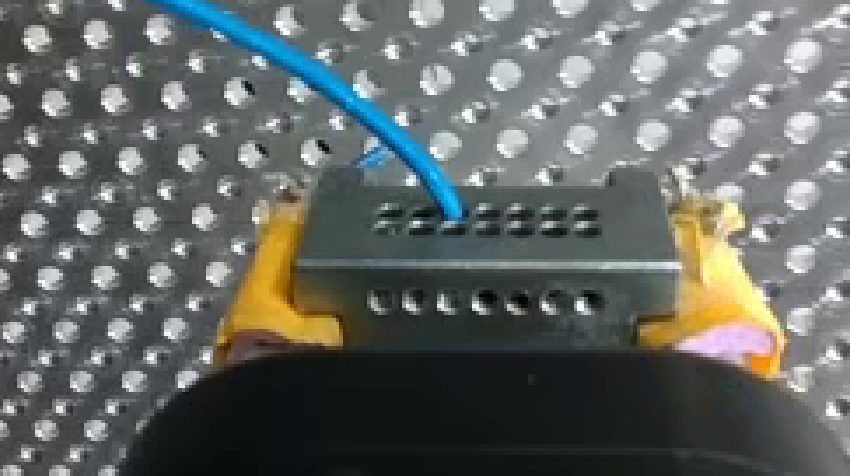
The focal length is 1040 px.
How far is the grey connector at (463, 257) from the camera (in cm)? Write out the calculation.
True size ~ 4.4 cm
Edges: (295, 257), (676, 257)
Size in the image = 676 - 295 = 381 px
Distance = focal length * true size / size in the image = 1040 * 4.4 / 381 = 12.0 cm
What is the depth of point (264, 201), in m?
0.328
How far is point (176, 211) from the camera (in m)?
0.335
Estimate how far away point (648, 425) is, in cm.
8.1
